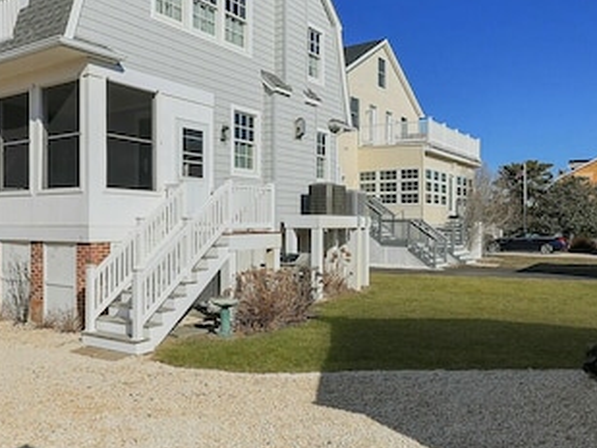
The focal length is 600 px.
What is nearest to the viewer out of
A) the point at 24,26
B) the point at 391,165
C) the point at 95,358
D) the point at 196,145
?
the point at 95,358

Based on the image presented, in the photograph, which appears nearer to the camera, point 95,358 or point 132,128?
point 95,358

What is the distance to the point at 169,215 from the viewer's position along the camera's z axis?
1134 centimetres

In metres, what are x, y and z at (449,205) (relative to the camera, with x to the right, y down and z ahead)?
(7.72, -1.01, 31.67)

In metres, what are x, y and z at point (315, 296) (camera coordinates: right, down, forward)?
(0.40, 1.77, 15.16)

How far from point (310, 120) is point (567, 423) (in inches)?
477

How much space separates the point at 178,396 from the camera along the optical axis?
7.35 m

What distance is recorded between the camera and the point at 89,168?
35.4ft

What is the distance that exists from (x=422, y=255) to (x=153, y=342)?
17.5 metres

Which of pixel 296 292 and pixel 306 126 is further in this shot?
pixel 306 126

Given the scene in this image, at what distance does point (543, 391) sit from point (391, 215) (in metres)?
20.1

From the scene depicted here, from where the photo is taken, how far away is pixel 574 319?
1321 cm

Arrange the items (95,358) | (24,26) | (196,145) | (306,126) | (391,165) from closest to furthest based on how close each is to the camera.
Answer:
(95,358) → (24,26) → (196,145) → (306,126) → (391,165)

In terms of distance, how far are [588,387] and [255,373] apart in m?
4.21

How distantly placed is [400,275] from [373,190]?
907 cm

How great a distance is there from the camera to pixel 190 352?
31.1ft

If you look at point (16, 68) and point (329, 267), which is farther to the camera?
point (329, 267)

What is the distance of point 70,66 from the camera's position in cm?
1100

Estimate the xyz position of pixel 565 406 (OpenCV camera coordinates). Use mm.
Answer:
(2965, 2023, 7095)

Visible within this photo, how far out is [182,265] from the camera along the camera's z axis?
1076 cm

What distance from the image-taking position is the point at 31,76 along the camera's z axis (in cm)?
1164

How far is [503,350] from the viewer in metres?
10.1

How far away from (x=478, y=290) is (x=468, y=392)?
425 inches
